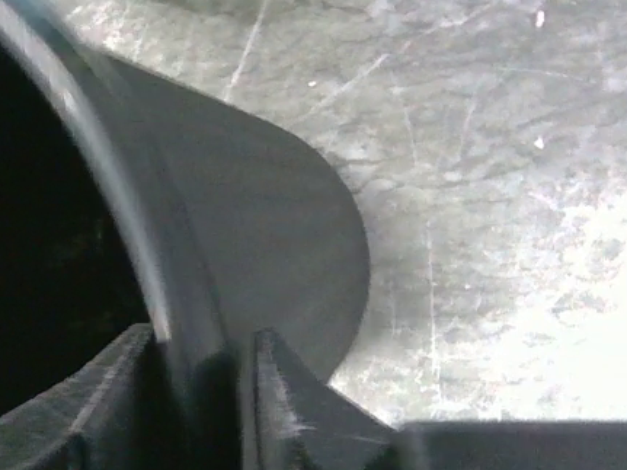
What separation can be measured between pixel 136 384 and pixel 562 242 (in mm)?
305

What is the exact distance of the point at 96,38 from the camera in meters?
0.428

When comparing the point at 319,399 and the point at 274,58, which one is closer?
the point at 319,399

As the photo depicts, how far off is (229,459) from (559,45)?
0.317 m

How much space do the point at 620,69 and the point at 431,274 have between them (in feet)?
0.480

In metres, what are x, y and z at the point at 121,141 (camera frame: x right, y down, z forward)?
(-0.038, -0.019, 0.123)

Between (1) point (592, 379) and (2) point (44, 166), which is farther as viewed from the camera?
(1) point (592, 379)

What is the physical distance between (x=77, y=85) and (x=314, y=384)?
0.073 m

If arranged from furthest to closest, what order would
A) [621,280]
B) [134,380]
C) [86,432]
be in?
1. [621,280]
2. [134,380]
3. [86,432]

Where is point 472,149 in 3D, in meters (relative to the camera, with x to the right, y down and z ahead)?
(0.088, -0.049, 0.377)

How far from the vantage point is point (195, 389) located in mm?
123

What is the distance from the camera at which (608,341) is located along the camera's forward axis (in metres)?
0.364

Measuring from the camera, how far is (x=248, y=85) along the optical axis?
40.6 centimetres

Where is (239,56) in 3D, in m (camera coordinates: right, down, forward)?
(-0.049, -0.115, 0.407)

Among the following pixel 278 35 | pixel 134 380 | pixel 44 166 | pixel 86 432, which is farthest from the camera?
pixel 278 35

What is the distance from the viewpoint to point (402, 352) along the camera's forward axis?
38.8 centimetres

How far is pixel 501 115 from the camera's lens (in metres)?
0.373

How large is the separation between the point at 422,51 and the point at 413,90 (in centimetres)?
2.3

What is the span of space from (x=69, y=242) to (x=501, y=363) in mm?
249

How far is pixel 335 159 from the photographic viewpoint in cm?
39.4

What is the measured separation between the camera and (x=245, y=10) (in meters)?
0.405

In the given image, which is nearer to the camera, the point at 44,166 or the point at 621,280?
the point at 44,166

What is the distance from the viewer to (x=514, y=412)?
0.375m
